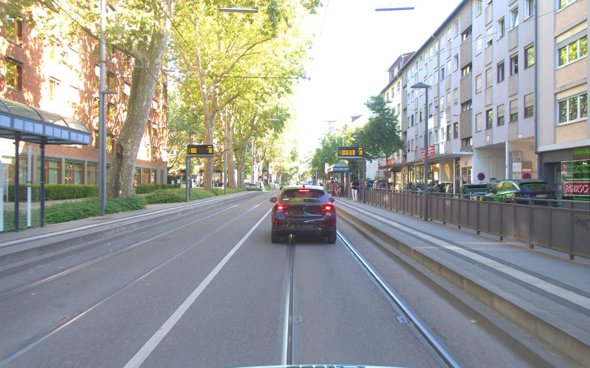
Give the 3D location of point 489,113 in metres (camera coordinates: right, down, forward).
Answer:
(13.43, -4.54, 35.23)

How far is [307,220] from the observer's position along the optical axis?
12.0 meters

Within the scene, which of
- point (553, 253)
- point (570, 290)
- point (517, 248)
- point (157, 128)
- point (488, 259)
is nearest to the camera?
point (570, 290)

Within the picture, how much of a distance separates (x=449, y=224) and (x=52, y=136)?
11.1 metres

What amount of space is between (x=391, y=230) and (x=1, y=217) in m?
9.54

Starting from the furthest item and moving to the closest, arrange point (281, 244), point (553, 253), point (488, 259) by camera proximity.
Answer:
1. point (281, 244)
2. point (553, 253)
3. point (488, 259)

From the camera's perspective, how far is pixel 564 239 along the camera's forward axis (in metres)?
8.68

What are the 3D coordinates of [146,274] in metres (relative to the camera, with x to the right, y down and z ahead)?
(-2.66, 1.54, 8.59)

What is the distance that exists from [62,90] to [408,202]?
32.0 meters

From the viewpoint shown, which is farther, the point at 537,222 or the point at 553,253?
the point at 537,222

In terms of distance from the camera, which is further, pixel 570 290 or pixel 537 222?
pixel 537 222

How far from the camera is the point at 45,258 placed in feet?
30.4

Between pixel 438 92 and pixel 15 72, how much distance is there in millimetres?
35458

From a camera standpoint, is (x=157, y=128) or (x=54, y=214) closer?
(x=54, y=214)

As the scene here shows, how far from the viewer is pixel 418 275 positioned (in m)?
8.07

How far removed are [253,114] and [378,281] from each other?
61462 mm

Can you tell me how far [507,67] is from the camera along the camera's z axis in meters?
32.1

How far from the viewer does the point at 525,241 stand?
10361mm

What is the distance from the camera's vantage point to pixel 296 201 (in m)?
12.2

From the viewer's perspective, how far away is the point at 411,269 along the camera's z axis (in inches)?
341

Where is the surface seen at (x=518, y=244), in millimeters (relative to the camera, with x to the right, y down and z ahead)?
(4485, 1248, 10157)

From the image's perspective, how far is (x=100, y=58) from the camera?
1894cm

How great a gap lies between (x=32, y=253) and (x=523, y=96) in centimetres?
2832
